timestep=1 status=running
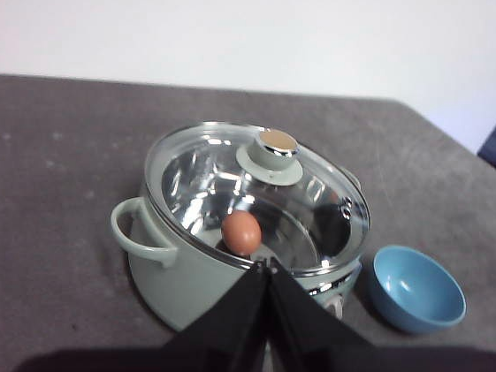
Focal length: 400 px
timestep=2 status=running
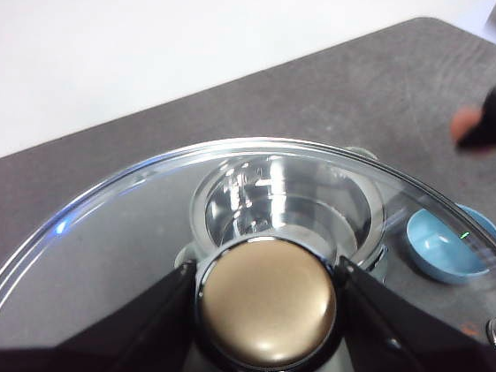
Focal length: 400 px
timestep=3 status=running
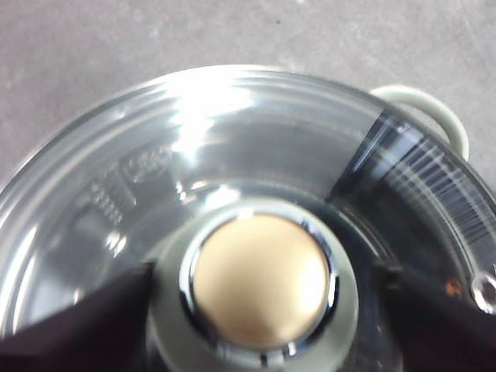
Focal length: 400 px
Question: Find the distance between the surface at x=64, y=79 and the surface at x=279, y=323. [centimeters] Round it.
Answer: 34 centimetres

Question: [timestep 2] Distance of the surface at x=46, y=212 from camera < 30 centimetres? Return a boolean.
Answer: False

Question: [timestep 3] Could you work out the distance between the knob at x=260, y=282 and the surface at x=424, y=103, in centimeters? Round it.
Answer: 17 centimetres

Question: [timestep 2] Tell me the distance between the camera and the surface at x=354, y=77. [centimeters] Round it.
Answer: 92 centimetres

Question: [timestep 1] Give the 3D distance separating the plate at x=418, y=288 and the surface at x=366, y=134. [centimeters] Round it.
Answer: 48 centimetres

